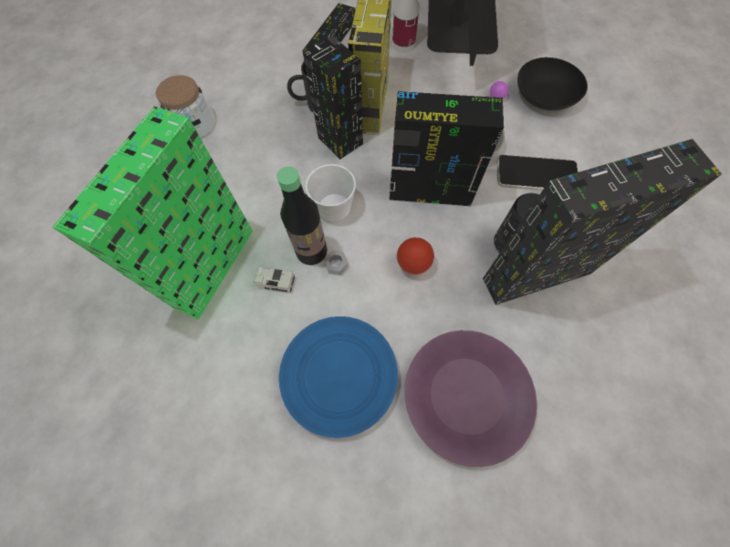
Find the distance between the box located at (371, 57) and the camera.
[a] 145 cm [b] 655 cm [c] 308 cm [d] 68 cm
[d] 68 cm
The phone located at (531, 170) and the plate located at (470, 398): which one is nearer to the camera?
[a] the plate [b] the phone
[a] the plate
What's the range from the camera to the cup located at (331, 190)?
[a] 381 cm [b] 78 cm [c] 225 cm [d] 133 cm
[b] 78 cm
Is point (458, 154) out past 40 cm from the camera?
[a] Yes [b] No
[a] Yes
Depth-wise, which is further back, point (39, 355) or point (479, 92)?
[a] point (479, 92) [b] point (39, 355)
[a] point (479, 92)
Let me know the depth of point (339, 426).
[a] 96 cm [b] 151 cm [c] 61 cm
[c] 61 cm
